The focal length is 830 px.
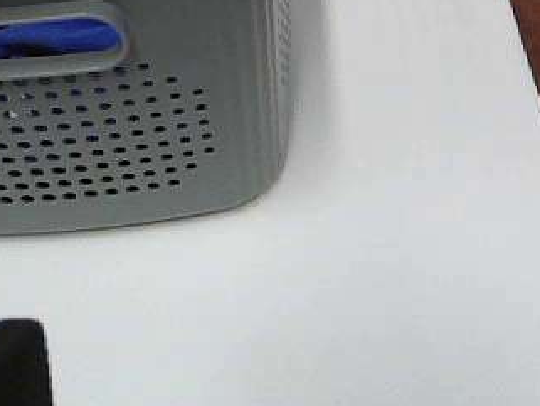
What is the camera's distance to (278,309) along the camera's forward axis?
41.8cm

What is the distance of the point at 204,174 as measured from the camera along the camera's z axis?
0.42 m

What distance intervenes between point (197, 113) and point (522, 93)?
21.8cm

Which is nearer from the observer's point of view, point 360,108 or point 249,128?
point 249,128

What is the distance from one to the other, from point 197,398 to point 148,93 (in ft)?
0.46

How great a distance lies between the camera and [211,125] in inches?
15.62

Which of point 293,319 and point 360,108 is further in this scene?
point 360,108

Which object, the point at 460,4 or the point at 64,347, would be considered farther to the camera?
the point at 460,4

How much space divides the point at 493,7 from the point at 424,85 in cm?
9.0

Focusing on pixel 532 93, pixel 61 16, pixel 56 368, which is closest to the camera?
pixel 61 16

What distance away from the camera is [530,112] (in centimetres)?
48.6

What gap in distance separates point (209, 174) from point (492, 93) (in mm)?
189

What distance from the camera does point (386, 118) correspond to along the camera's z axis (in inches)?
19.41

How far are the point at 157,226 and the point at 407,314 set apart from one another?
0.14m

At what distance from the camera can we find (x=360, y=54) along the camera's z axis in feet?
1.74

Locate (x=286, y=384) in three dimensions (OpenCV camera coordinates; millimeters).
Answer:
(8, 84, 393)

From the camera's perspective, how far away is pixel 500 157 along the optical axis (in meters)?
0.47

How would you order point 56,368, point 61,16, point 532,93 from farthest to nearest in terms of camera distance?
point 532,93
point 56,368
point 61,16

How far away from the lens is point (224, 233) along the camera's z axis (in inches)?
17.72

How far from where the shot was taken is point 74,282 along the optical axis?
43.8 centimetres

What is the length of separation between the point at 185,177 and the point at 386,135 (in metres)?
0.13

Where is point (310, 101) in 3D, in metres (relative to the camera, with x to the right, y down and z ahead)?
(0.025, -0.062, 0.506)

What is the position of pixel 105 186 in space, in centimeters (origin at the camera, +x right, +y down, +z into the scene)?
(-8.2, -0.9, 42.1)
